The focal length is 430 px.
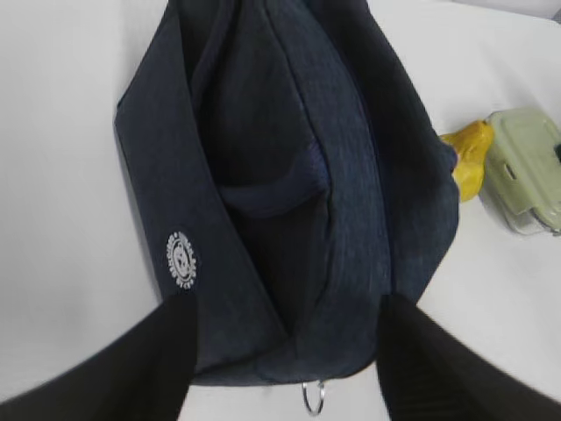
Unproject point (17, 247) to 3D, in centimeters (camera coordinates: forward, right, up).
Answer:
(25.6, -15.5, -3.0)

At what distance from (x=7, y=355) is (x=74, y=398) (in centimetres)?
20.8

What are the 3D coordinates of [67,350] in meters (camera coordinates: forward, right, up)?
(0.243, -0.119, -0.086)

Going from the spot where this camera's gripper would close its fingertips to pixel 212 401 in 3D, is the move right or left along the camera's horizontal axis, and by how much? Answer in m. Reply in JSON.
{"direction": "left", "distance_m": 0.043}

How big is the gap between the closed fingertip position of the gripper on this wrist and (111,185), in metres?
0.215

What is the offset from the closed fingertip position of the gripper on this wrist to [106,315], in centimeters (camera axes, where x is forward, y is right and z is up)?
(13.8, -10.6, -3.5)

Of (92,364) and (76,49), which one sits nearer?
(92,364)

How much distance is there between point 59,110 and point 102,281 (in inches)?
5.02

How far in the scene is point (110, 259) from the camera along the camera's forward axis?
0.895ft

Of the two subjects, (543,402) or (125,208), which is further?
(125,208)

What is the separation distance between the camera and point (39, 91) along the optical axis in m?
0.307

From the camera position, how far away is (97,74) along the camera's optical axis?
1.086 ft

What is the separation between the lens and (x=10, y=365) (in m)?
0.230

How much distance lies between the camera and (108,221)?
28.3 cm

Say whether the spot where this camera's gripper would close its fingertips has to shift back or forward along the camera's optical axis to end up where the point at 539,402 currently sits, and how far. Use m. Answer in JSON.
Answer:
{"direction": "back", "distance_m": 0.051}

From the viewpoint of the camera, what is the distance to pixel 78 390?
2.70 inches

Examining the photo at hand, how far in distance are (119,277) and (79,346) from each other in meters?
0.044

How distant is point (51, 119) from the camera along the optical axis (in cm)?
30.0

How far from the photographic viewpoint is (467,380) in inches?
2.96

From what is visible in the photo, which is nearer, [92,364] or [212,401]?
[92,364]

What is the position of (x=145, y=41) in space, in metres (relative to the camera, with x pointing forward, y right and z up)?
(0.362, -0.112, 0.129)

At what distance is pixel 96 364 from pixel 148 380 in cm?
1.0

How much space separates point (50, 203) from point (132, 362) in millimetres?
231

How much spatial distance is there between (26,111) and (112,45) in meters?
0.091

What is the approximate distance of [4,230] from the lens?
0.258 meters
